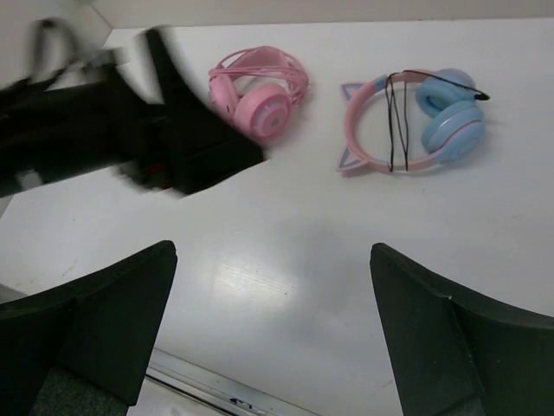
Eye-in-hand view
Input: State the distance between the gripper fingertips and the headphones at pixel 260,113.
Output: 44.0 cm.
Input: State the distance between the gripper fingertips and the cat ear at pixel 349,162.
Output: 44.3 cm.
Input: State the distance between the gripper fingertips and the blue ear cup at pixel 454,132.
Output: 41.0 cm.
